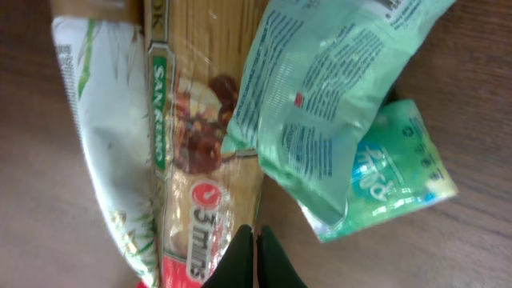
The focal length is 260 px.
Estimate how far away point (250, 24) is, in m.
0.125
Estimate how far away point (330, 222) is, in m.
0.109
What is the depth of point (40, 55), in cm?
21.2
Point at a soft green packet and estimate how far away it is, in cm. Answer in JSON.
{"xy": [334, 46], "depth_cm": 10.2}
